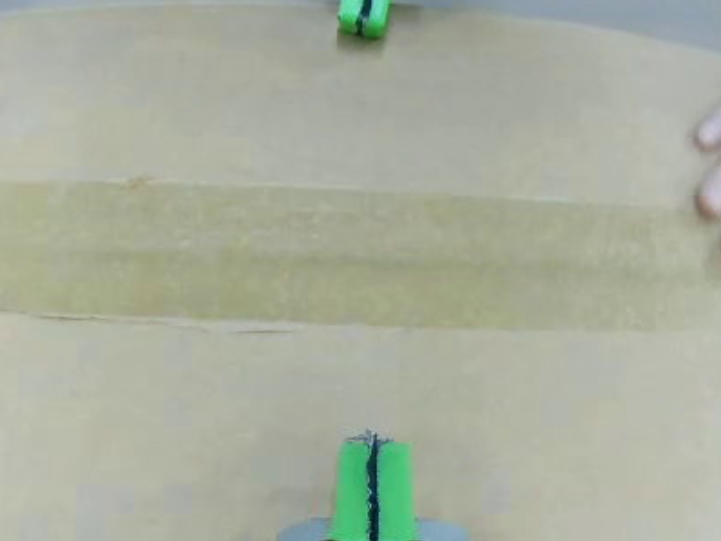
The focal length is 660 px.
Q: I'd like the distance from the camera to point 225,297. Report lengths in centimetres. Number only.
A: 17.3
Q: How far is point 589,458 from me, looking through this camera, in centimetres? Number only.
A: 16.0
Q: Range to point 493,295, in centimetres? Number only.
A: 18.1
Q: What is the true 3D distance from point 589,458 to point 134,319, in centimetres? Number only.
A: 12.6
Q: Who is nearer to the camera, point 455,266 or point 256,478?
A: point 256,478
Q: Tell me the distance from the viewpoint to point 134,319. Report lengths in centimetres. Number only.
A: 16.8
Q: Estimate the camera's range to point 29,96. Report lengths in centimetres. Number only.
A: 20.4
